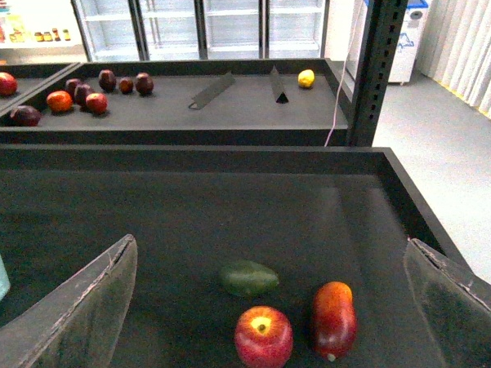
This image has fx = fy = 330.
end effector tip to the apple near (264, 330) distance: 38 cm
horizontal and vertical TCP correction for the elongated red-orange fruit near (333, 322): right: 12 cm, down: 34 cm
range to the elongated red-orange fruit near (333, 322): 46 cm
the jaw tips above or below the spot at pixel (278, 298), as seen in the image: above
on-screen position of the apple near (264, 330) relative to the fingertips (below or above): below
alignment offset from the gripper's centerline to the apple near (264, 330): right: 2 cm, down: 33 cm
